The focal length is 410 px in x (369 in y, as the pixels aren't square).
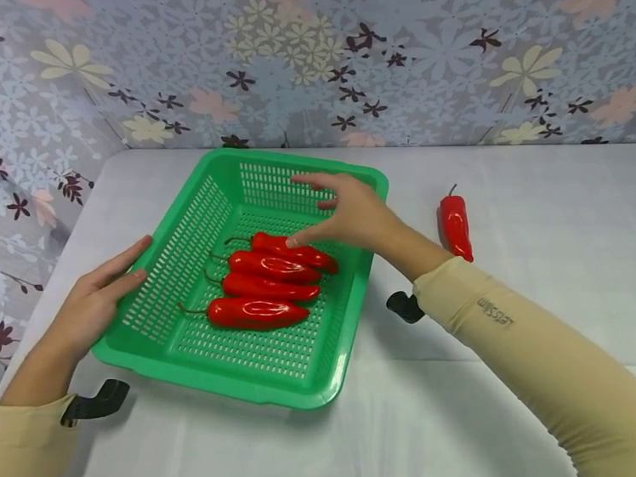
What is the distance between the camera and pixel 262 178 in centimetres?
60.3

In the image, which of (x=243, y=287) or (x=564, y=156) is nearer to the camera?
(x=243, y=287)

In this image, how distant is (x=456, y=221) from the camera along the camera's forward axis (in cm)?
58.6

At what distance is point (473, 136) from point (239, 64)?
0.409 metres

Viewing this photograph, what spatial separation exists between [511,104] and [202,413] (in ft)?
2.092

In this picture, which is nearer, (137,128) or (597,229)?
(597,229)

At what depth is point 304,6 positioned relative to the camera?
472mm

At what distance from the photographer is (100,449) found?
0.460 metres

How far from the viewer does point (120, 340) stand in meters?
0.443

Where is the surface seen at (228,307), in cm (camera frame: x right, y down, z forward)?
(-11.1, 9.5, 51.3)

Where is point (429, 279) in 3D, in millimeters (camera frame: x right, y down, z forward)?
(97, 40, 356)

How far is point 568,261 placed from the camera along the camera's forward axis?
0.575 m

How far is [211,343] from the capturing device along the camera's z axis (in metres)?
0.531

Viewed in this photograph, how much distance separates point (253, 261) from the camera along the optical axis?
0.555 meters

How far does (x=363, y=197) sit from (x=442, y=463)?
12.69 inches

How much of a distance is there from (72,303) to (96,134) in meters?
0.419

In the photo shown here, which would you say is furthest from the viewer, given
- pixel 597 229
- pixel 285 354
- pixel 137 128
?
pixel 137 128

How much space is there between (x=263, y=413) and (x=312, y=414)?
5.7 centimetres

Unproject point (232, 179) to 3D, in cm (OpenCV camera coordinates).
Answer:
(-12.8, -9.8, 61.9)

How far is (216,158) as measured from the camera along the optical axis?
583 millimetres

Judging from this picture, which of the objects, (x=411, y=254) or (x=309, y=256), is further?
(x=309, y=256)

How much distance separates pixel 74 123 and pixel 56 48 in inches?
6.11

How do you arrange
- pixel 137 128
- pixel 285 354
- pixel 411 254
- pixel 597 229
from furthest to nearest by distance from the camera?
pixel 137 128
pixel 597 229
pixel 285 354
pixel 411 254
